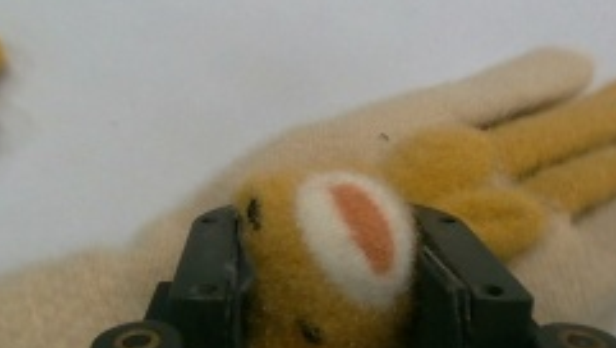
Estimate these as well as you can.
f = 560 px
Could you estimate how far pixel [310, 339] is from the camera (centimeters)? ~7.7 cm.
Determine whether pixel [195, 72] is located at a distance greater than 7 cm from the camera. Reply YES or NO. YES.
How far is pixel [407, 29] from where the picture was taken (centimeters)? ~17.5 cm.
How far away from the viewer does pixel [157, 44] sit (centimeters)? ~16.1 cm.
